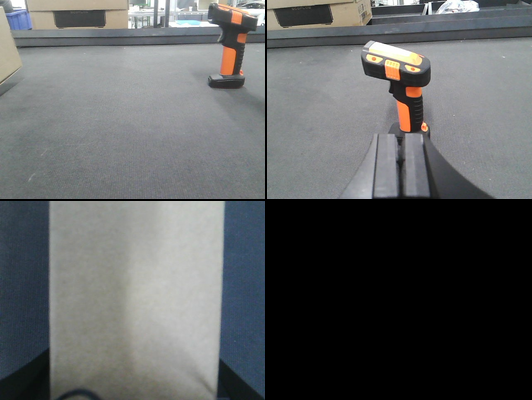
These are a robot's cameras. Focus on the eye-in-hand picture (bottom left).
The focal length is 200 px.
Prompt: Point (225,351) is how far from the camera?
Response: The depth is 24.2 cm.

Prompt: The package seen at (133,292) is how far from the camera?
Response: The depth is 6.9 cm.

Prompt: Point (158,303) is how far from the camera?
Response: The depth is 7.0 cm.

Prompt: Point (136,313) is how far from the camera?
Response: The depth is 6.9 cm.

